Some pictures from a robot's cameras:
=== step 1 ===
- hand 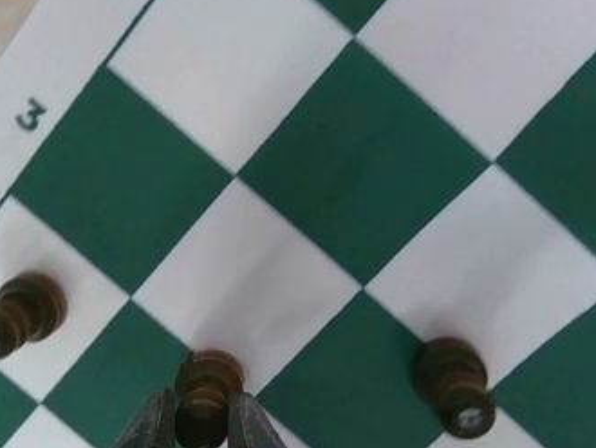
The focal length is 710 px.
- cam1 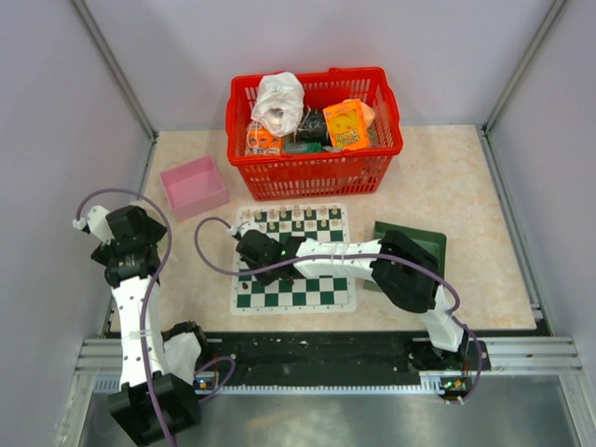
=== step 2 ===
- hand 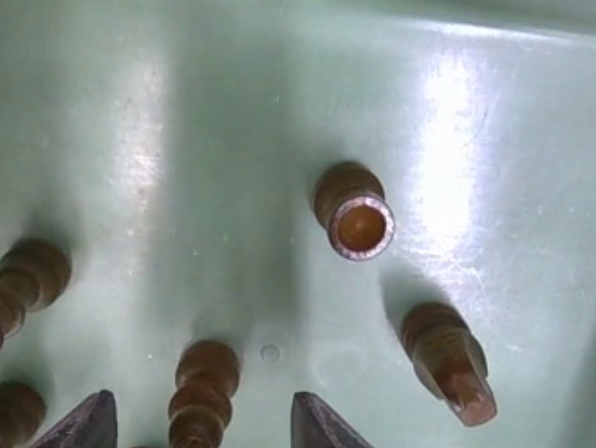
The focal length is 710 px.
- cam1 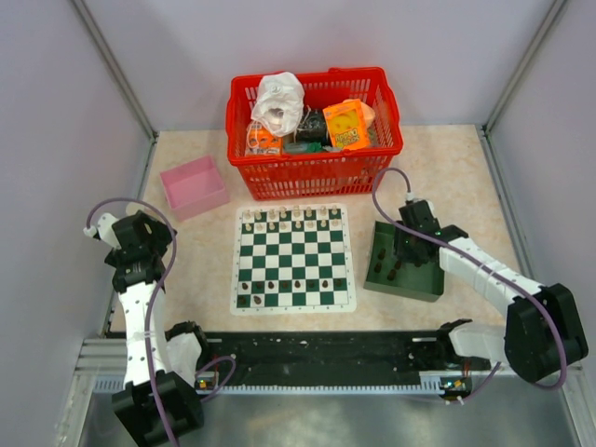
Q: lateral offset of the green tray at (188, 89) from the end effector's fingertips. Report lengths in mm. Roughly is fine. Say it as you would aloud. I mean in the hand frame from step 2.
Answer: four millimetres to the left
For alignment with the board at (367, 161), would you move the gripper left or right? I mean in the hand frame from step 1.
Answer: right
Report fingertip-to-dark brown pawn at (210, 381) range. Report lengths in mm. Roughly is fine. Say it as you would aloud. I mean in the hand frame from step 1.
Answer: eleven millimetres
